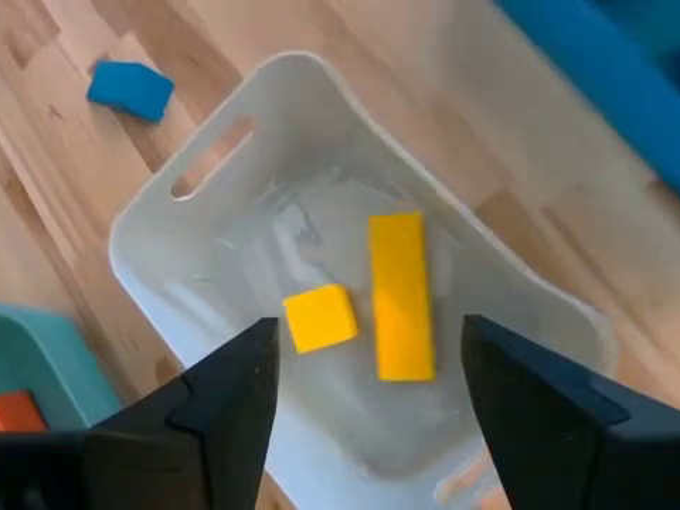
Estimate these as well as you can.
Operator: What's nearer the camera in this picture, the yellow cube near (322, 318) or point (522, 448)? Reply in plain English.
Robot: Should be point (522, 448).
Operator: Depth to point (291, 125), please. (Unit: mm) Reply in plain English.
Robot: I'd say 257 millimeters.
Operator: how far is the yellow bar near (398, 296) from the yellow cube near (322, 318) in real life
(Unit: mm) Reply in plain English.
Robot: 43 millimeters or so.
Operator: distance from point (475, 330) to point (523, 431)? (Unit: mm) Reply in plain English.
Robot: Looks like 24 millimeters.
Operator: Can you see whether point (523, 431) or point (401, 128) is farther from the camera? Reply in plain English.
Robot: Point (401, 128) is further away.
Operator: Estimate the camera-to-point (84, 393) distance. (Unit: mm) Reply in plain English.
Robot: 259 millimeters.
